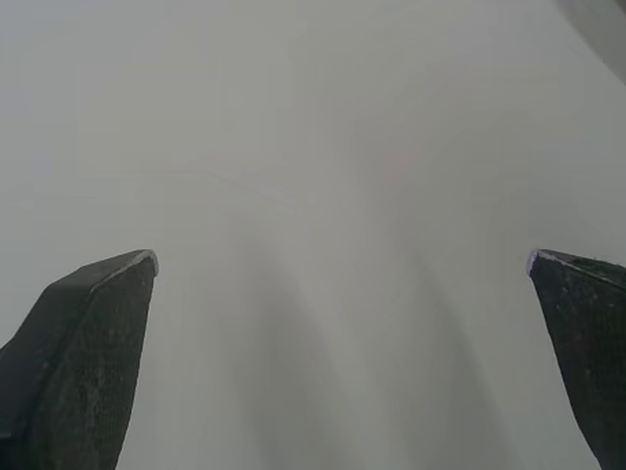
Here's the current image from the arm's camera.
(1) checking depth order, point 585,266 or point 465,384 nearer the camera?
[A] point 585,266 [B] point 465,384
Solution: A
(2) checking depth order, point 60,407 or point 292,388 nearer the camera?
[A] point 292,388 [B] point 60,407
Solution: B
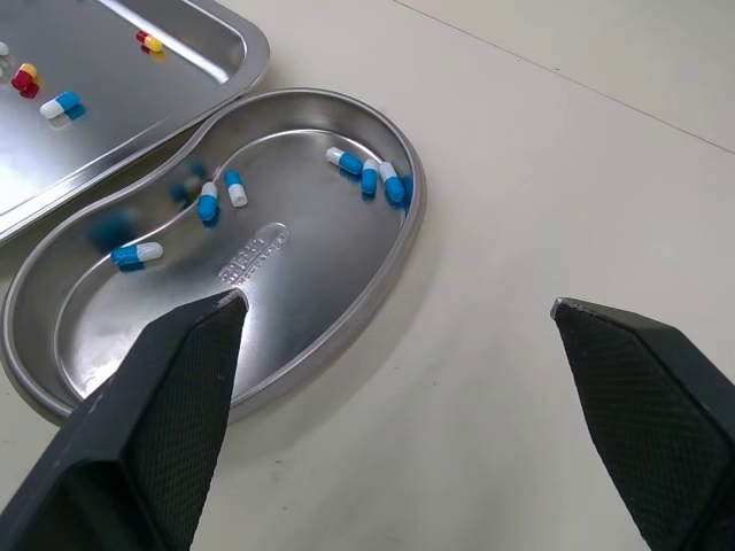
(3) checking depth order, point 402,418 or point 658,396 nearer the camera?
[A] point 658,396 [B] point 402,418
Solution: A
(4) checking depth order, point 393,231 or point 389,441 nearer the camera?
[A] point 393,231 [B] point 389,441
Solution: B
